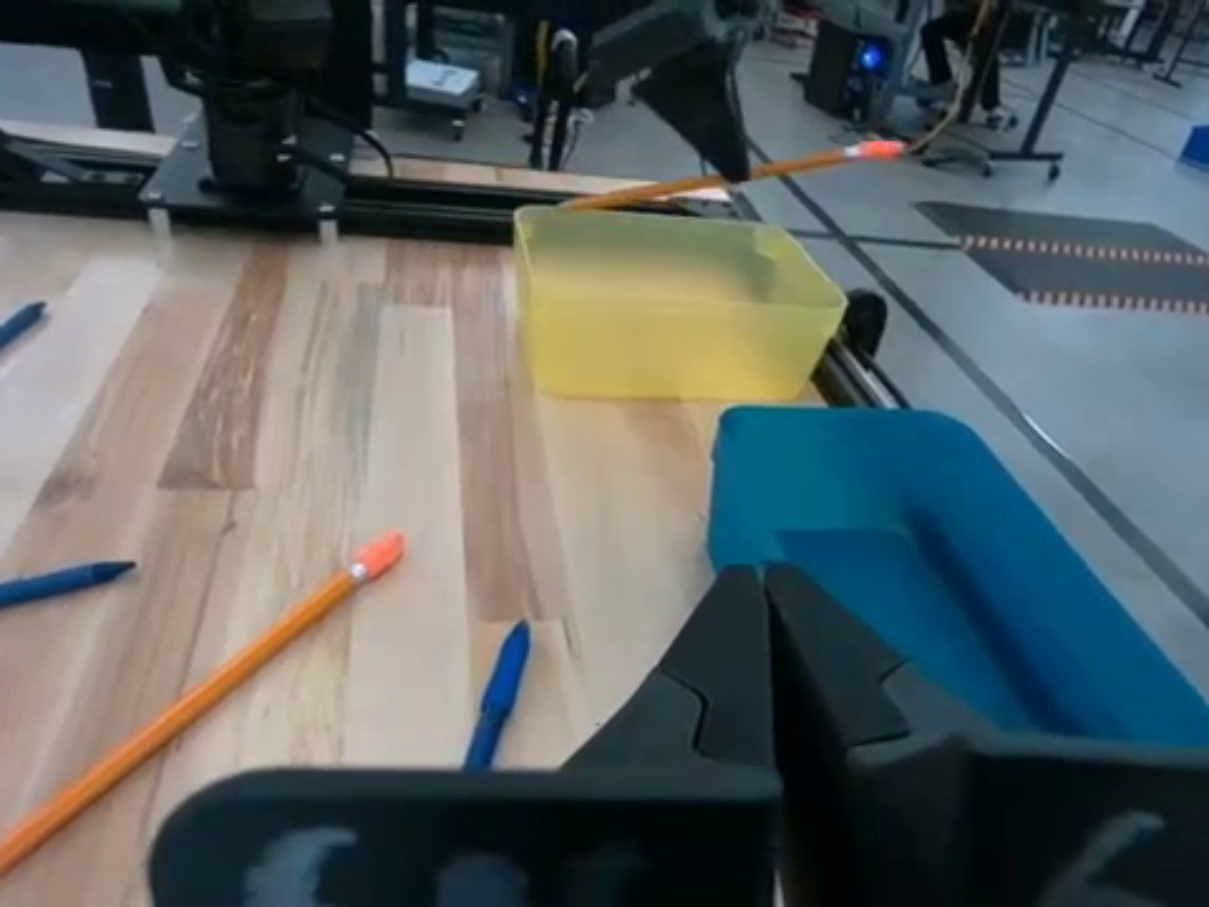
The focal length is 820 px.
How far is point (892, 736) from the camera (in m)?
0.061
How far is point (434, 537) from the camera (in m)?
0.360
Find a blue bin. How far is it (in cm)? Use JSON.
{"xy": [867, 495], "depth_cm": 40.2}
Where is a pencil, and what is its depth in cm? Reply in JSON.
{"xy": [379, 555], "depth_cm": 33.6}
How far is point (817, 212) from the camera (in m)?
3.454
